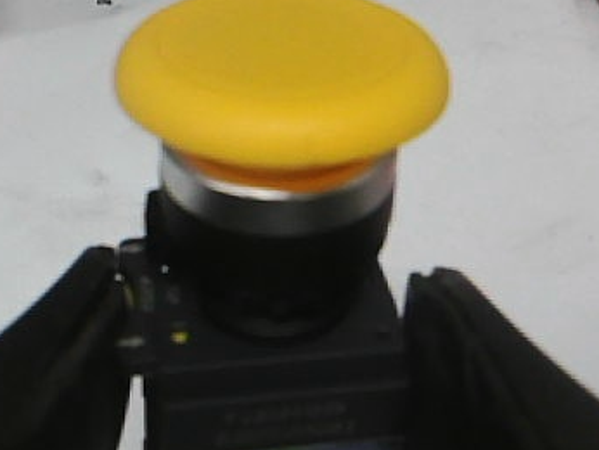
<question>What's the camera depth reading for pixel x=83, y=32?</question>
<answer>approx. 12.8in</answer>
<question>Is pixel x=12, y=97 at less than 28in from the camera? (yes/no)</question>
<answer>yes</answer>
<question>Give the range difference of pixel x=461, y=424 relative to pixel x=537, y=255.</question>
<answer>approx. -8.4in</answer>
